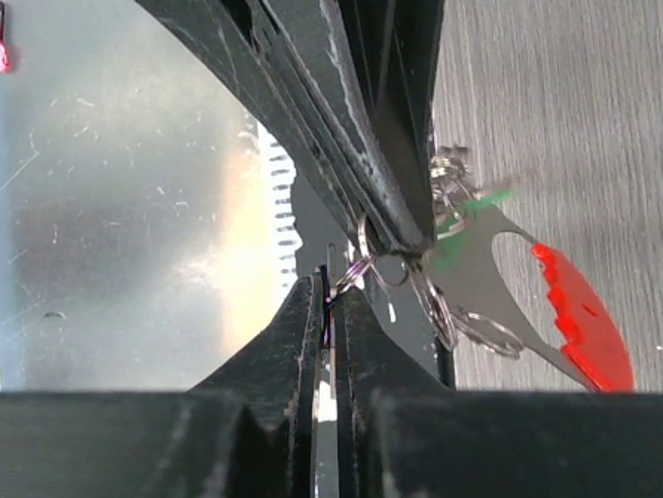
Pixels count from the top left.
Question: Checking: how far is point column 353, row 137 from my camera right now in centimetres?
Answer: 13.2 centimetres

Question: Checking: how far is point column 222, row 110 from my camera right now in centimetres?
Answer: 47.1 centimetres

Question: Checking: how far is point column 305, row 397 from my camera right now in centimetres?
Answer: 7.8 centimetres

Question: Checking: how far is point column 296, row 48 from my camera right now in centimetres?
Answer: 12.2 centimetres

Question: Checking: how far is point column 191, row 136 from my camera right now in centimetres?
Answer: 48.6 centimetres

